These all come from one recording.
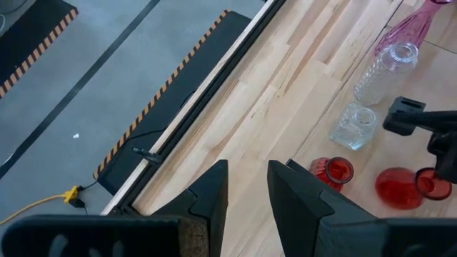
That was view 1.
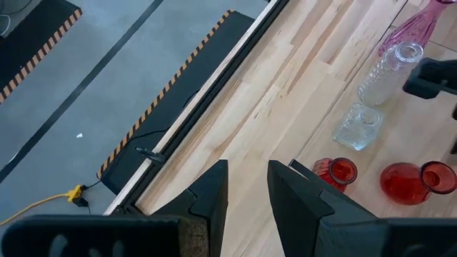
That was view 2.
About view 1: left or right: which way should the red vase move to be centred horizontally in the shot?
Left
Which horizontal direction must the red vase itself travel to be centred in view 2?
Left
